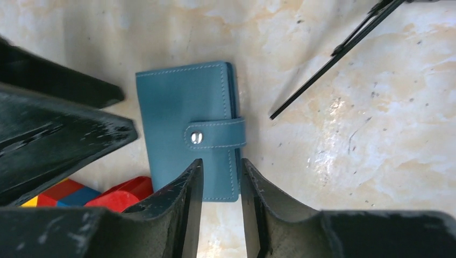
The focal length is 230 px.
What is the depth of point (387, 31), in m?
0.155
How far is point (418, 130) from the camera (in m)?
0.162
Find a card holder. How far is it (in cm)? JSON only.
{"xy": [193, 123], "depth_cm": 17.0}
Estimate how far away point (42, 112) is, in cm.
10.3
